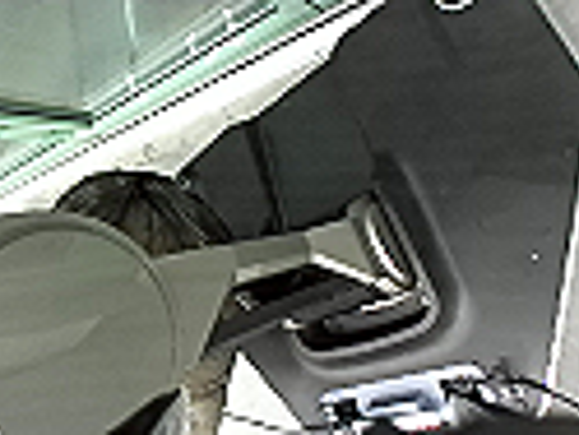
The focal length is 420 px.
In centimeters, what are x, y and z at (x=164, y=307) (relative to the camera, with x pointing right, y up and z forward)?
(-6.9, -5.0, 22.7)

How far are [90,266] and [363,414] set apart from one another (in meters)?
0.436

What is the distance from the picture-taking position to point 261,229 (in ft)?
2.214

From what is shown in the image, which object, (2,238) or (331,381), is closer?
(2,238)

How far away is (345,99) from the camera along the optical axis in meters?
0.580

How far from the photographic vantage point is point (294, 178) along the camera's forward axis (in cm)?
63.9

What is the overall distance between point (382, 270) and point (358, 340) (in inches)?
5.07

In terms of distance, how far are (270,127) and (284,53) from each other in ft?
1.268

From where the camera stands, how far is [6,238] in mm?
179

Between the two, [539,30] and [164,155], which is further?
[164,155]

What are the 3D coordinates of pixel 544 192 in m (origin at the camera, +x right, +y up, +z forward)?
(0.266, 0.027, 0.457)

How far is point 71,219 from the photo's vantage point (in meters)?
0.204

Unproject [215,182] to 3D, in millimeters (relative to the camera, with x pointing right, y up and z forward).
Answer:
(-132, 62, 737)

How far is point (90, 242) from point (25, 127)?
1.313m

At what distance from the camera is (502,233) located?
0.479m

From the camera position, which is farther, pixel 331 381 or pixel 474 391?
pixel 331 381

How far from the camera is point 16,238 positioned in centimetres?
18.1

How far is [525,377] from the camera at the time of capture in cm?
46.4

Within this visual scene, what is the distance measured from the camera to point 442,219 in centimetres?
51.1

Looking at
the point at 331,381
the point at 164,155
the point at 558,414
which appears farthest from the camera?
the point at 164,155

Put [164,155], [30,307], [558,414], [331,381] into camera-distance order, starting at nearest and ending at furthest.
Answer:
[30,307], [558,414], [331,381], [164,155]

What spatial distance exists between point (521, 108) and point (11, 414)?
1.678ft

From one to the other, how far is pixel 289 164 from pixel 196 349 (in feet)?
1.397
